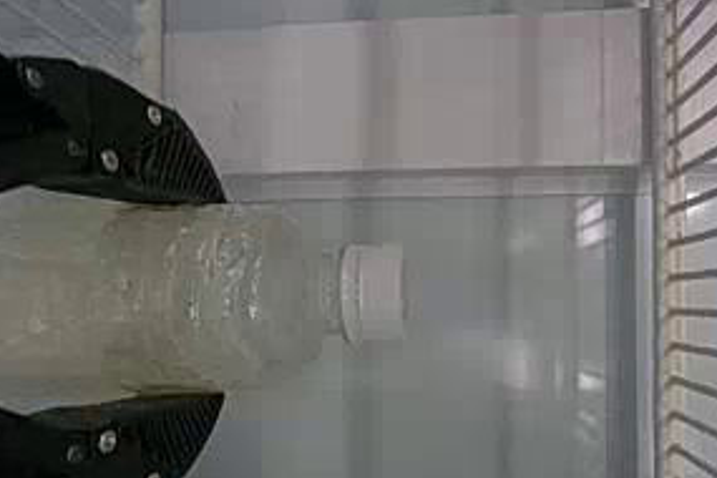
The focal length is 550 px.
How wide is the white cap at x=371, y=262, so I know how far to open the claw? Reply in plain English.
My estimate is 1.7 centimeters.
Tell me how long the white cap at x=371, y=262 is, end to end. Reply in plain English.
2.9 centimeters, roughly.
